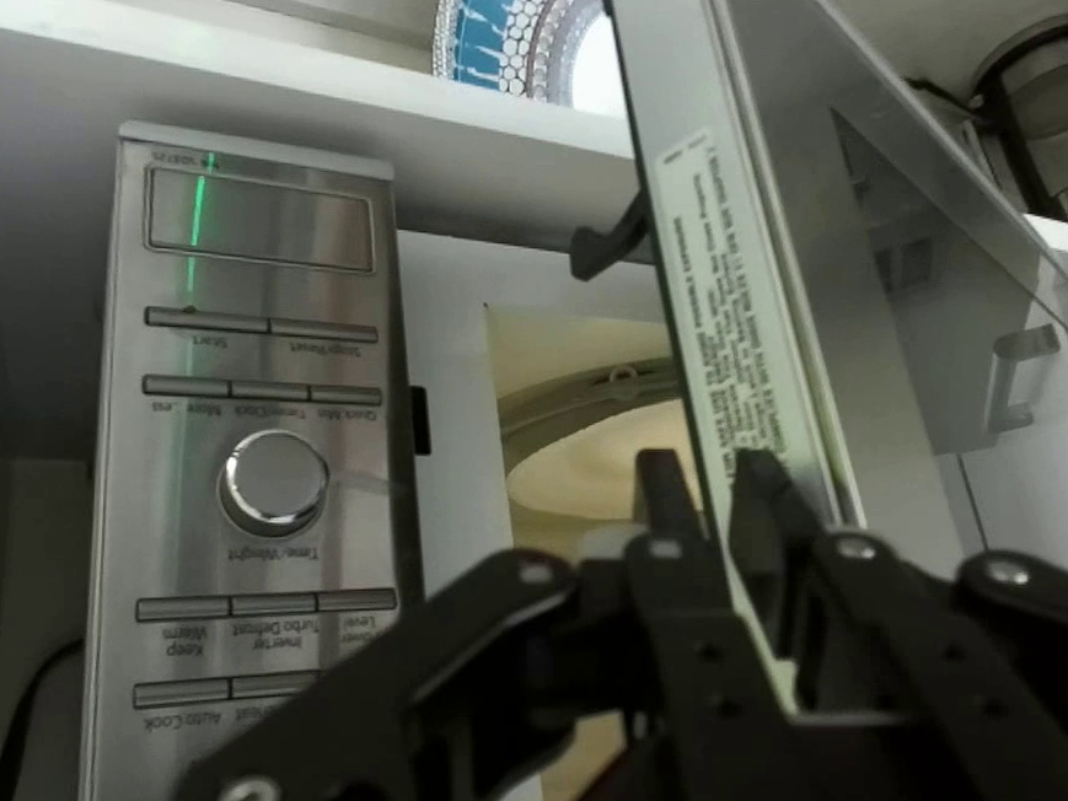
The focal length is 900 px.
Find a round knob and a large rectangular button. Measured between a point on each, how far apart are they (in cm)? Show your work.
Round knob: pixel (275, 469), depth: about 24.7 cm
Large rectangular button: pixel (188, 387), depth: about 25.7 cm
Offset across the image: about 3.6 cm
Depth offset = 25.7 - 24.7 = 1.0 cm
Straight-line distance = sqrt(offset across the image^2 + depth offset^2) = sqrt(3.6^2 + 1.0^2) = 3.7 cm
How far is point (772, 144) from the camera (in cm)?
19.8
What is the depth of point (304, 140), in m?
0.318
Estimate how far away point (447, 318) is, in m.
0.347
